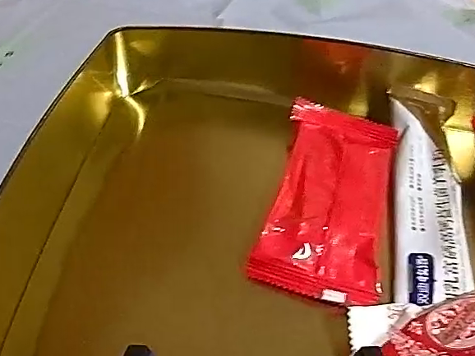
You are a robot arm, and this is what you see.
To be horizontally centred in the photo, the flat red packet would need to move left.
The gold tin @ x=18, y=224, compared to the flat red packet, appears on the left side in the image.
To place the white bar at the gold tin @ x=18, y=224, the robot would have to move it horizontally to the left in the image.
